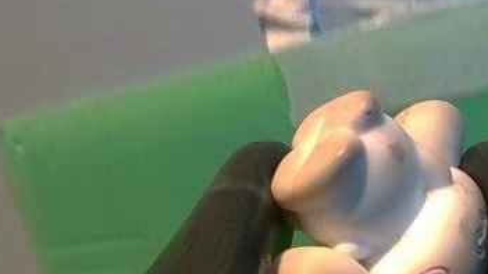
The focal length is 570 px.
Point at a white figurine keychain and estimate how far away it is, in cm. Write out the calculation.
Position in the image: (378, 253)
Endpoints: (312, 237), (487, 230)
Apparent size = √((487 − 312)² + (237 − 230)²) = 175 px
Actual size ≈ 2.4 cm
Depth = focal length × actual size / apparent size = 570 × 2.4 / 175 = 7.8 cm
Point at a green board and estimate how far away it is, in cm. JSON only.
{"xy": [129, 189], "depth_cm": 15.5}
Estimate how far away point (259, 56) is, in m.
0.14
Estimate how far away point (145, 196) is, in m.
0.15
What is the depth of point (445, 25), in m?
0.13
